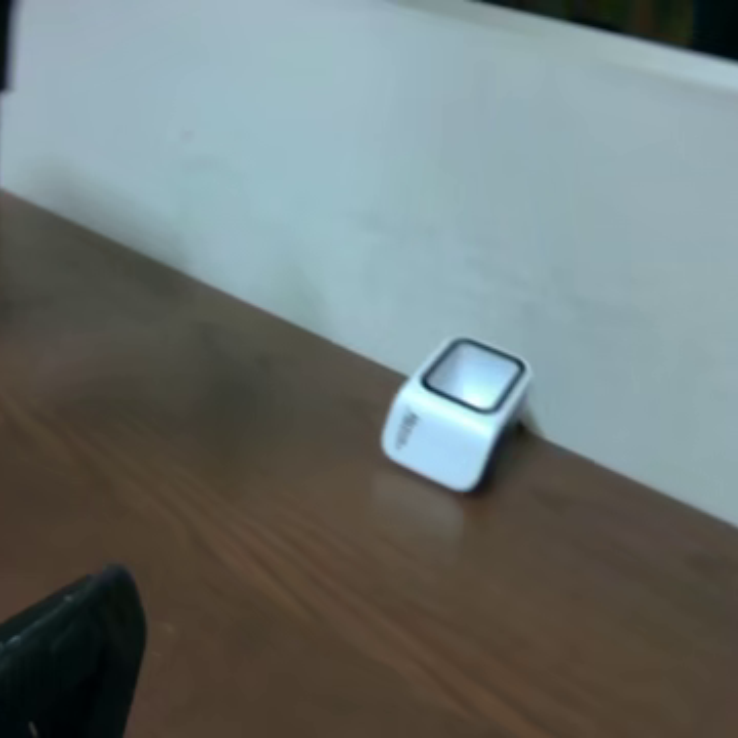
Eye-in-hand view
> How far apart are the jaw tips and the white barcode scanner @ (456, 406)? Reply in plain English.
Straight-line range from the fingertips to the white barcode scanner @ (456, 406): 43 cm.
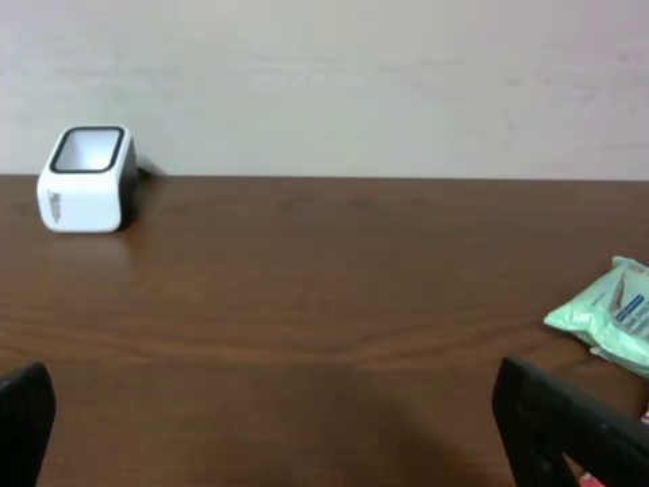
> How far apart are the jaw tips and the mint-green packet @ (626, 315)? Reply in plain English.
Straight-line range from the fingertips to the mint-green packet @ (626, 315): 36 cm.
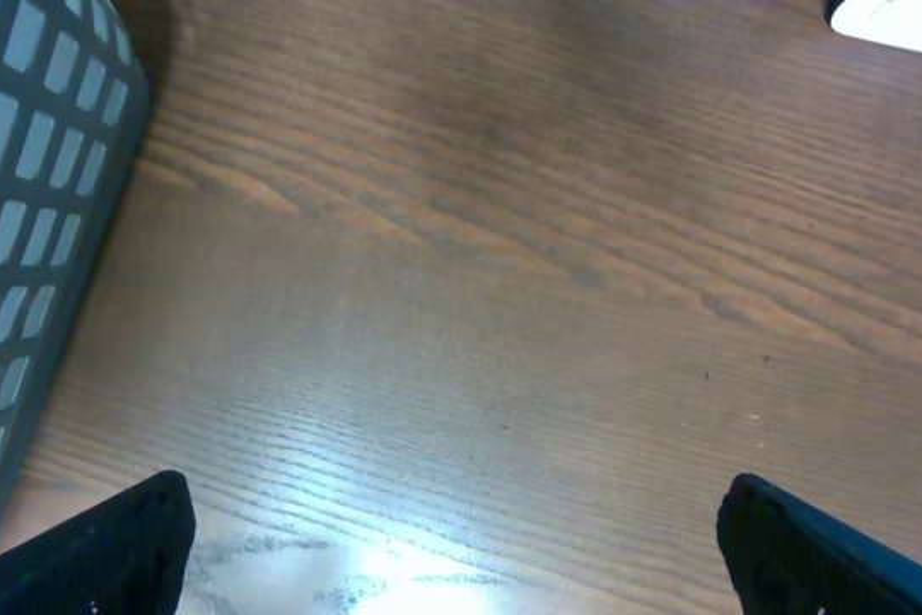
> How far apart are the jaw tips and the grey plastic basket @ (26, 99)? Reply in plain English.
Straight-line range from the fingertips to the grey plastic basket @ (26, 99): 22 cm.
